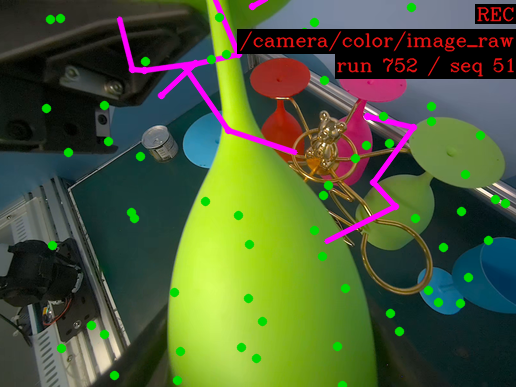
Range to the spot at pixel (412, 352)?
6.4 centimetres
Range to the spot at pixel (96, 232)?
55.1 centimetres
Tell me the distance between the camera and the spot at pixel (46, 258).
40.5 centimetres
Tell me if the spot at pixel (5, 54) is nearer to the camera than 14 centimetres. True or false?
true
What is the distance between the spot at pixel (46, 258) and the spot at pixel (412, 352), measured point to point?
54.3 centimetres
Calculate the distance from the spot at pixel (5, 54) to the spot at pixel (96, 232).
57.9 centimetres
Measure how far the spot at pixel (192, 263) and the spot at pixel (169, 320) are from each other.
2.0 centimetres
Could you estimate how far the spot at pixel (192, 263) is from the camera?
6.6 centimetres
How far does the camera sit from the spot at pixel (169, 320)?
7.0 centimetres
